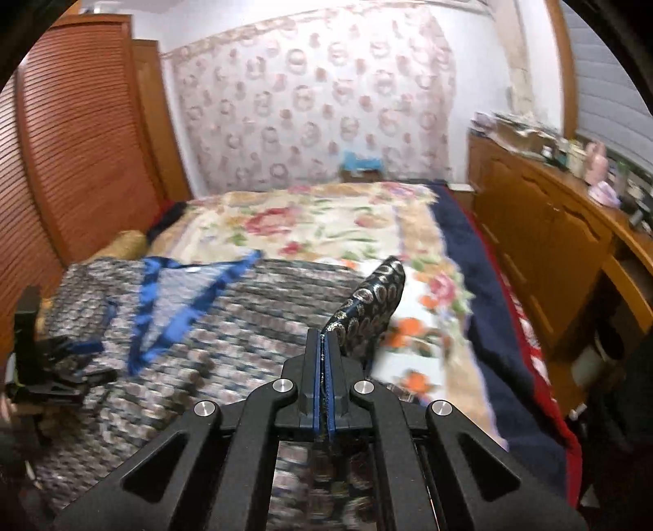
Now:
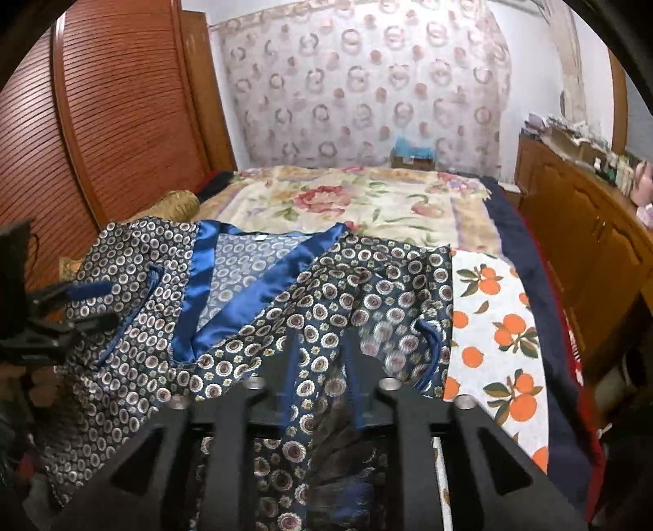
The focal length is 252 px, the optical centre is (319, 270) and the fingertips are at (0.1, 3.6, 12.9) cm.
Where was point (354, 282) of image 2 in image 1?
[258, 301]
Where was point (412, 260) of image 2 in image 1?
[314, 278]
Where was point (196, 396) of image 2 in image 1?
[141, 401]
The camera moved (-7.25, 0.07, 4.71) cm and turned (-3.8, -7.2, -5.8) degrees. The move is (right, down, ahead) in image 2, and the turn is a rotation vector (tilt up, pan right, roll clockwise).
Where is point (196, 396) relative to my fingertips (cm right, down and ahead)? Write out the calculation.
Match in image 1: (141, 401)
Lens distortion: too large to triangulate
Depth by eye: about 17.8 cm
Right of the camera: about -10.7 cm
Down from the camera: about 10.8 cm
Offset = (right, down, depth) - fingertips = (-10.7, 10.8, 17.8) - (0.1, 3.6, 12.9) = (-10.8, 7.2, 4.9) cm
Between the fingers? no
